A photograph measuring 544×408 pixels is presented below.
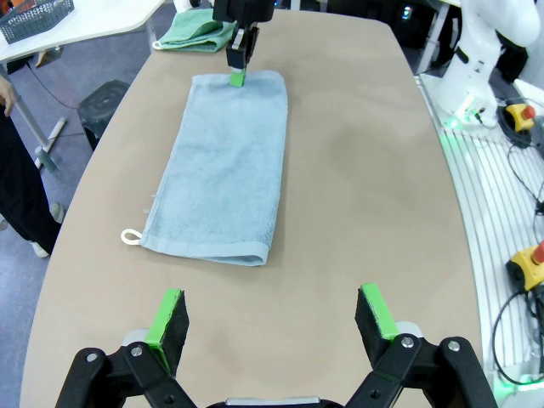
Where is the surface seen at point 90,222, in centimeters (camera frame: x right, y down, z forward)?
(-25.7, 1.7, 39.0)

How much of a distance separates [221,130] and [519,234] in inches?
26.87

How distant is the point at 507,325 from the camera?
438 mm

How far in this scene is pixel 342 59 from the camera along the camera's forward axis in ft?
1.973

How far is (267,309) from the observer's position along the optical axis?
1.107 feet

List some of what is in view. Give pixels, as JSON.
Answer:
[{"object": "red stop button", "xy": [540, 252]}]

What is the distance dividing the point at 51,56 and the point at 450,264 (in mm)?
3518

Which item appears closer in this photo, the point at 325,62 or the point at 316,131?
the point at 316,131

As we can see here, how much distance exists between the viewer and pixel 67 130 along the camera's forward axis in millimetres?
1751

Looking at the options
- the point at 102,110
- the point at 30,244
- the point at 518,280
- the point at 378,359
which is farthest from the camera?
the point at 30,244

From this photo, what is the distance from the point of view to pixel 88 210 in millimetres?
399

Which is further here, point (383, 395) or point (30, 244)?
point (30, 244)

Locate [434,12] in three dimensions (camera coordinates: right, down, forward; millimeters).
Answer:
(1459, -1752, 2044)

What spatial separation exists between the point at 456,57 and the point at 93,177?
33.57 inches

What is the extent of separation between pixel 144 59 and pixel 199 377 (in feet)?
7.988

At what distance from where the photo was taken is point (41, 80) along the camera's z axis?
6.728 ft

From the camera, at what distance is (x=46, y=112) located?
1805 mm

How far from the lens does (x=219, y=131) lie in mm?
475
